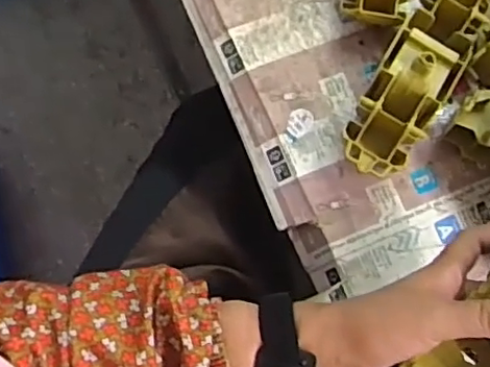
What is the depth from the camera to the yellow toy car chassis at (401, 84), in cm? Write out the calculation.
Edges: (457, 34), (378, 176)
True size parallel to the image plane: about 12.6 cm
Size in pixels = sqrt((457 - 378)^2 + (176 - 34)^2) = 162 px
Focal length: about 640 px
Distance from the camera = focal length * true size / size in pixels = 640 * 12.6 / 162 = 49.8 cm
